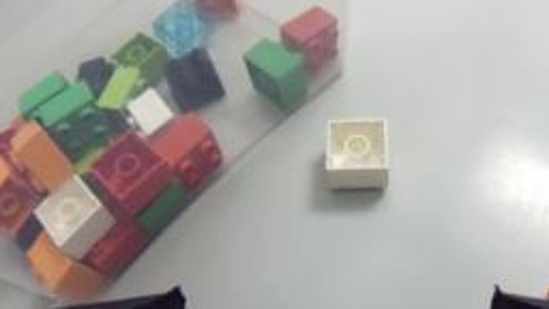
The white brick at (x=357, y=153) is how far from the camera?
About 26 centimeters.
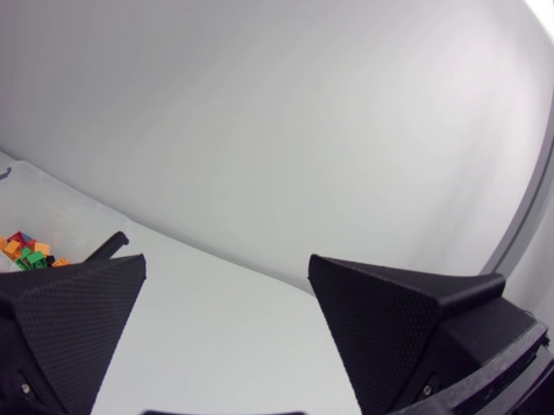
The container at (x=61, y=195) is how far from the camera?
About 32 centimeters.
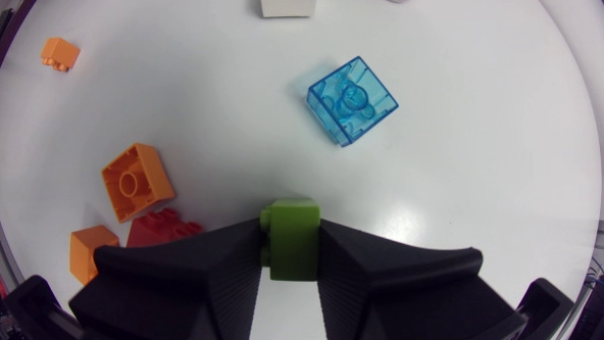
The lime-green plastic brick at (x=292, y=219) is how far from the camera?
About 9 centimeters.
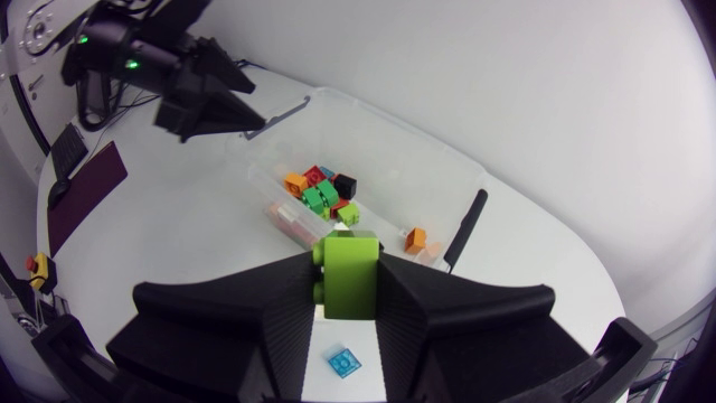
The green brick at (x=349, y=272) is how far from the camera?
About 9 centimeters.
